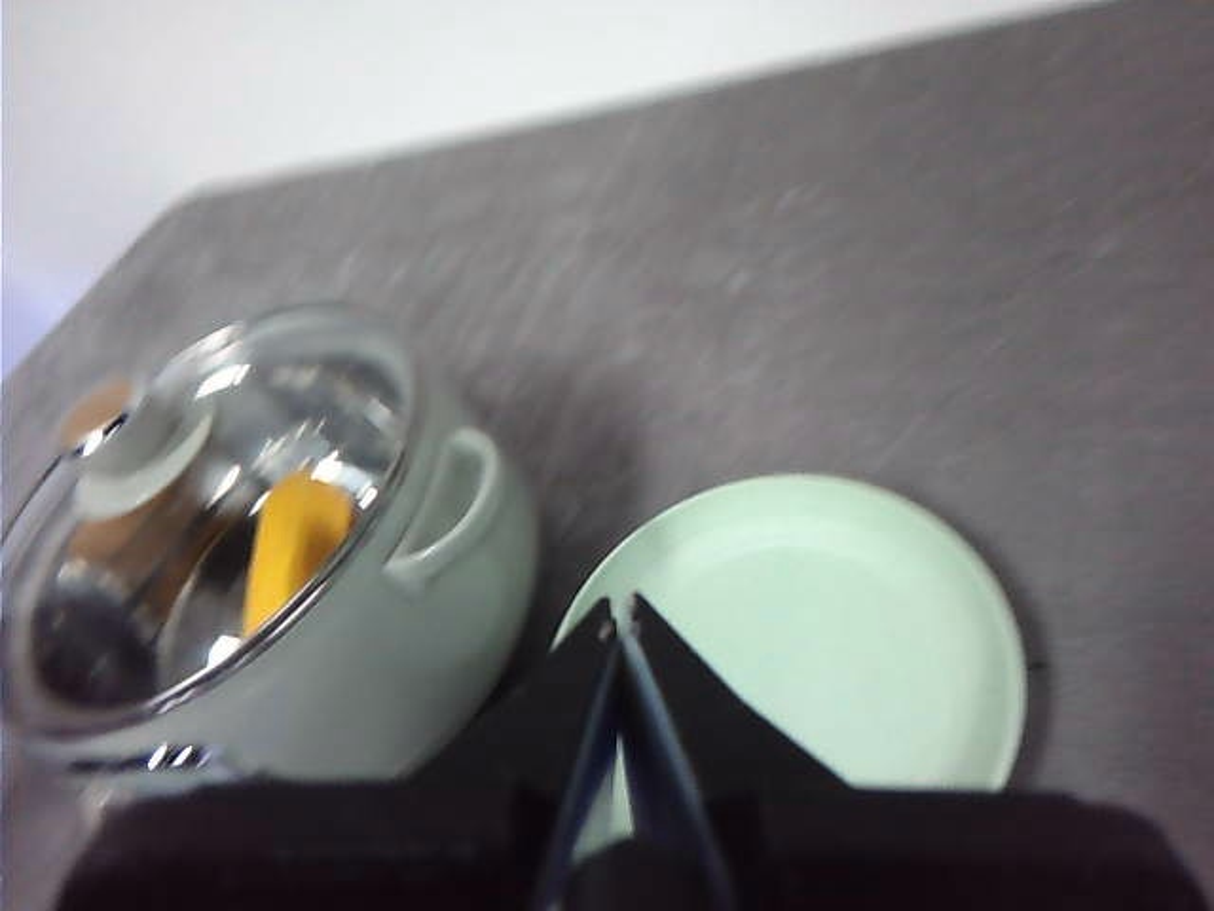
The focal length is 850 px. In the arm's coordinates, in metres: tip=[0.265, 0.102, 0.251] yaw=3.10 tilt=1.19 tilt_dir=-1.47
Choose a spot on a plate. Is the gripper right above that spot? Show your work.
Plate: pixel (816, 646)
Where the gripper would land: below the image
Gap right in the image: about 0.011 m
Gap up in the image: about 0.133 m
Image right, in the arm's axes = (cos(yaw), sin(yaw)) = (cos(3.10), sin(3.10)) = (-0.999, 0.042)
Image up, in the arm's axes = (-sin(yaw), cos(yaw)) = (-0.042, -0.999)
Move = gap right * image right + gap up * image up = 0.011 * (-0.999, 0.042) + 0.133 * (-0.042, -0.999) = (-0.017, -0.132) m
Goal = tip + move = (0.265, 0.102) + (-0.017, -0.132) = (0.248, -0.030) m
Length of the move = sqrt((-0.017)^2 + (-0.132)^2) = 0.133 m
Lined up (within 0.02 m)? 0.133 >= 0.02, so no
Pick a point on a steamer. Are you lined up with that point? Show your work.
Steamer: pixel (361, 646)
Where the gripper would land: below the image
Gap right in the image: about -0.158 m
Gap up in the image: about 0.112 m
Image right, in the arm's axes = (cos(yaw), sin(yaw)) = (cos(3.10), sin(3.10)) = (-0.999, 0.042)
Image up, in the arm's axes = (-sin(yaw), cos(yaw)) = (-0.042, -0.999)
Move = gap right * image right + gap up * image up = -0.158 * (-0.999, 0.042) + 0.112 * (-0.042, -0.999) = (0.153, -0.119) m
Goal = tip + move = (0.265, 0.102) + (0.153, -0.119) = (0.418, -0.017) m
Length of the move = sqrt(0.153^2 + (-0.119)^2) = 0.194 m
Lined up (within 0.02 m)? 0.194 >= 0.02, so no
